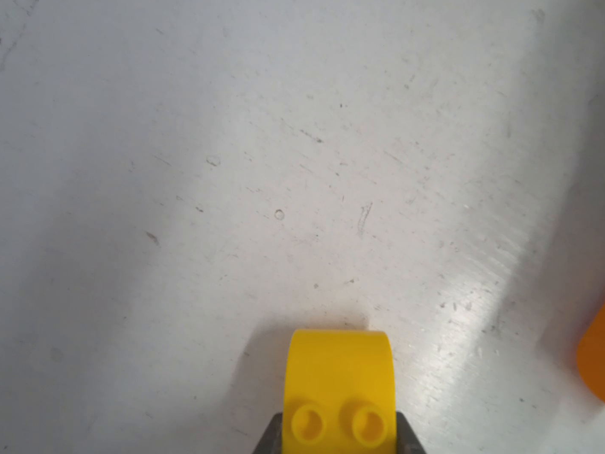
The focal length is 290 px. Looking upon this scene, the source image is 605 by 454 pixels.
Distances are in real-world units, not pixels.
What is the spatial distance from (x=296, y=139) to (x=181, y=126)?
0.042m

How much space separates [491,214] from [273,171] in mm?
82

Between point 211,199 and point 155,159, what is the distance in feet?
0.079

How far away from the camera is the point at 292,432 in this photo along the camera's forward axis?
0.231ft

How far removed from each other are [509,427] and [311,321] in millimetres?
85

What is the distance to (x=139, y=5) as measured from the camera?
0.374 ft

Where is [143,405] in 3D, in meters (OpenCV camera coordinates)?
(-0.059, 0.062, 0.105)

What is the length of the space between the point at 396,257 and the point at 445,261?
18 millimetres

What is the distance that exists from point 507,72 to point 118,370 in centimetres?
17.6

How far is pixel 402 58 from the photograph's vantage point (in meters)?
0.108

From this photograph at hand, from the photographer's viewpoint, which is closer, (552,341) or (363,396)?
(363,396)

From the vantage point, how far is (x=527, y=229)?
0.103 m

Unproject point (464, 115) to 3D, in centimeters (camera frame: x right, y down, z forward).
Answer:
(6.0, -3.8, 10.6)

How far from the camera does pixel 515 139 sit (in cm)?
10.5

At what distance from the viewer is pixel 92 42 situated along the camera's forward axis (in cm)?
11.4

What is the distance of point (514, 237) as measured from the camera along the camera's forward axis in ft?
0.337

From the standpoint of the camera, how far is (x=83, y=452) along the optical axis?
104 mm

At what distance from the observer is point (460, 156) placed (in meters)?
0.105

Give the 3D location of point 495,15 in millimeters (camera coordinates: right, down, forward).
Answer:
(70, -72, 107)

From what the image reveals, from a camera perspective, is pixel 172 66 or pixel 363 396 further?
pixel 172 66
